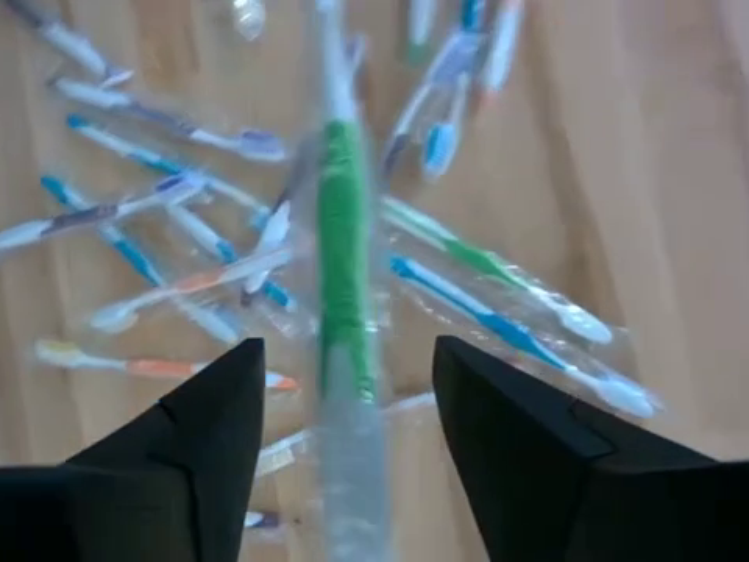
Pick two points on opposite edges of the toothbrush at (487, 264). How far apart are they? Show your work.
True size ≈ 15.5 cm
Endpoints: (384, 203), (610, 338)
Apparent size = √((610 - 384)² + (338 - 203)²) = 263 px
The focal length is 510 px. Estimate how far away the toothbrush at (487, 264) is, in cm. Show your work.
Depth = focal length · true size / apparent size = 510 · 15.5 / 263 = 30.1 cm
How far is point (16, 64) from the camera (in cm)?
36.5
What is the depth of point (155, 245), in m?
0.344
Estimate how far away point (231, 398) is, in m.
0.076
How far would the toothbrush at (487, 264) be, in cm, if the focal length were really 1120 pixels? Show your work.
Depth = focal length · true size / apparent size = 1120 · 15.5 / 263 = 66.0 cm
